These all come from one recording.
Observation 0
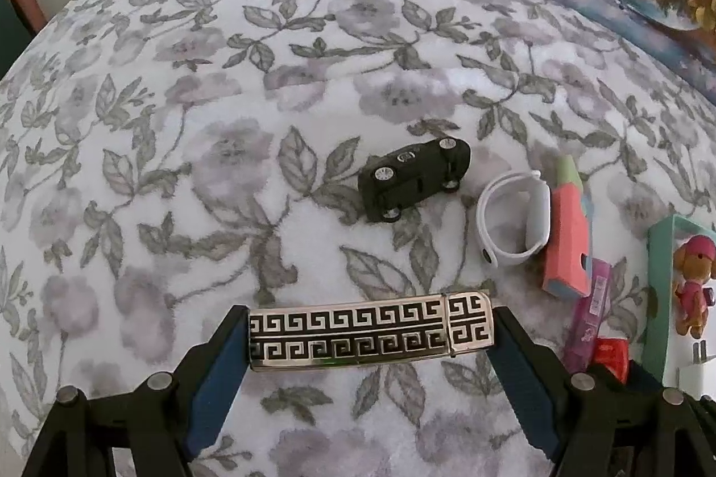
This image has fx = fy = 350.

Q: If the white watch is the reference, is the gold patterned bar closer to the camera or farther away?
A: closer
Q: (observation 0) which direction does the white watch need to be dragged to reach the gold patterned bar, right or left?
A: left
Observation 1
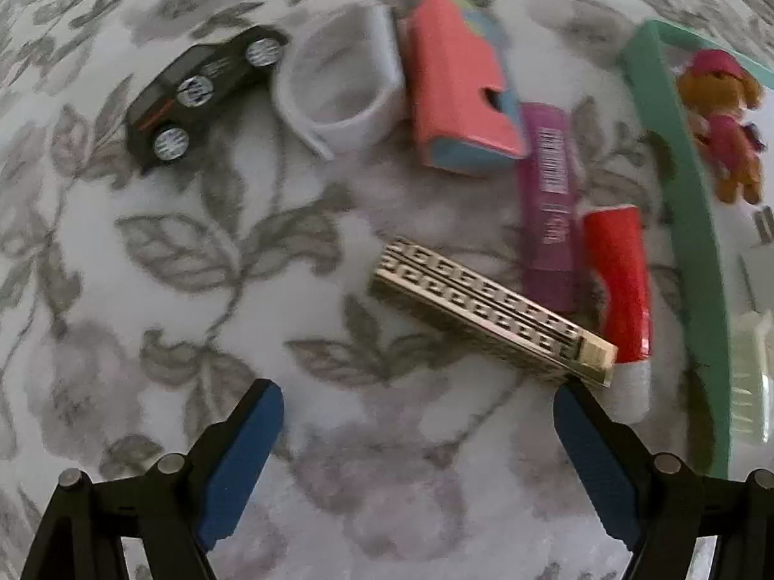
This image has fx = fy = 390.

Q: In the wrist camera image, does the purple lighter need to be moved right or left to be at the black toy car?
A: left
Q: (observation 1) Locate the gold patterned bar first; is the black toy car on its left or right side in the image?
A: left
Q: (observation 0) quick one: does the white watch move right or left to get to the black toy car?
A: left
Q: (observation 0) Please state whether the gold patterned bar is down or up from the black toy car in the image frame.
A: down
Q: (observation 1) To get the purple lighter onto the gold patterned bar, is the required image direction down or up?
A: down
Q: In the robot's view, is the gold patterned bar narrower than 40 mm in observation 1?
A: yes
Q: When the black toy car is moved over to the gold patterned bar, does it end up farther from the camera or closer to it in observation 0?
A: closer
